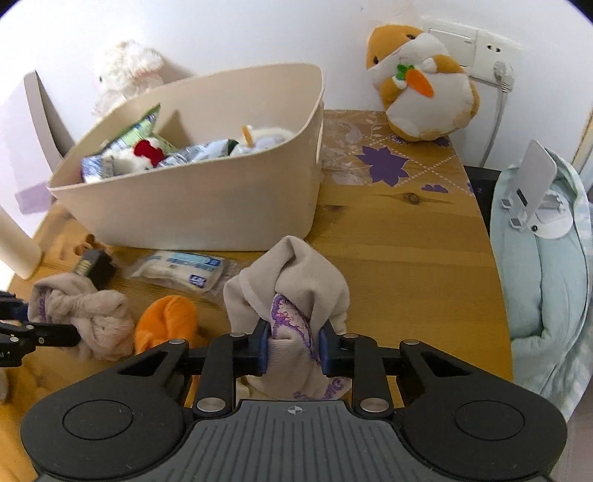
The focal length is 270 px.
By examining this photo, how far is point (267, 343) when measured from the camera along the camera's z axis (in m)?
0.11

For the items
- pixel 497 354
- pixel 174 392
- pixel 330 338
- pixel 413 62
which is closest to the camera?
pixel 174 392

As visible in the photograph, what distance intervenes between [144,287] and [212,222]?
4.43 inches

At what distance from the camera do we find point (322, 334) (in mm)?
108

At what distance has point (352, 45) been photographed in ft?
1.00

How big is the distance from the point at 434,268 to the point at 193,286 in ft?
0.69

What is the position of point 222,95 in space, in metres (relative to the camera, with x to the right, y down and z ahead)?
(-0.091, -0.207, 0.298)

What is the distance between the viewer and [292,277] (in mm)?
122

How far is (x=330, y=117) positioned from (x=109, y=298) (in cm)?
38.5

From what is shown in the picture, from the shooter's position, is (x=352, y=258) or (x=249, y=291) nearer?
(x=249, y=291)

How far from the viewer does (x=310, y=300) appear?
120 millimetres

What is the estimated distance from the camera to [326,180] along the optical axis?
302 mm

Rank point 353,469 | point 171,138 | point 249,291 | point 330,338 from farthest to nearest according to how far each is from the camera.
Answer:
point 171,138
point 249,291
point 330,338
point 353,469

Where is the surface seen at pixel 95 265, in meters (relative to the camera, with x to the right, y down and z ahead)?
(-0.216, 0.008, 0.242)

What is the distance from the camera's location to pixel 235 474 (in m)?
0.04

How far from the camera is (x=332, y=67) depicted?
34.3 centimetres

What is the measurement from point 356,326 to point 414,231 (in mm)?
112

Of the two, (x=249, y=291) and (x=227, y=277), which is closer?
(x=249, y=291)

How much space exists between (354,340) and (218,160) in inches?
4.86

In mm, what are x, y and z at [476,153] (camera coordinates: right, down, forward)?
(321, -183, 379)

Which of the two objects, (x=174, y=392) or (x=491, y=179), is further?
(x=491, y=179)

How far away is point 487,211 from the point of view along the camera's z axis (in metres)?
0.33

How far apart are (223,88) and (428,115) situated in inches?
10.10
